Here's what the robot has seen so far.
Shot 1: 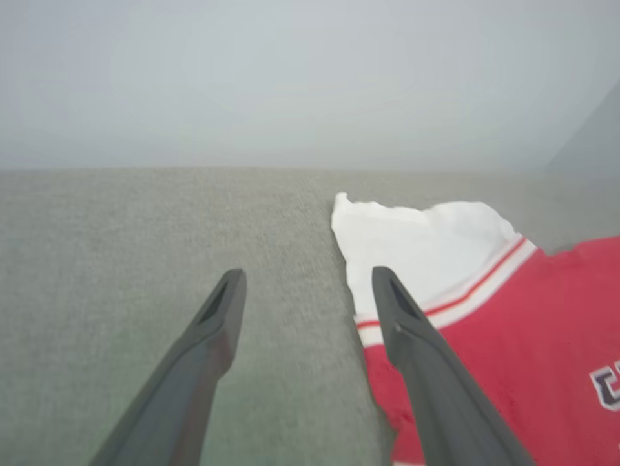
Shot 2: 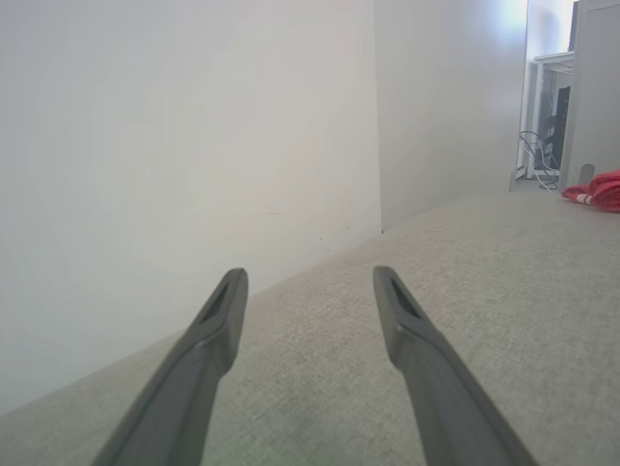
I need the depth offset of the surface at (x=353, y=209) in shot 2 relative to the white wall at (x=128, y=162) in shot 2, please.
approximately 0.234 m
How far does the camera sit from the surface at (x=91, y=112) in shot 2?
approximately 0.264 m
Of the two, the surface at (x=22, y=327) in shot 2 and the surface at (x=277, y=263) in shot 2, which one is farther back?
the surface at (x=277, y=263) in shot 2
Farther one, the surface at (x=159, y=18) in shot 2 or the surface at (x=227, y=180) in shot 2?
the surface at (x=227, y=180) in shot 2
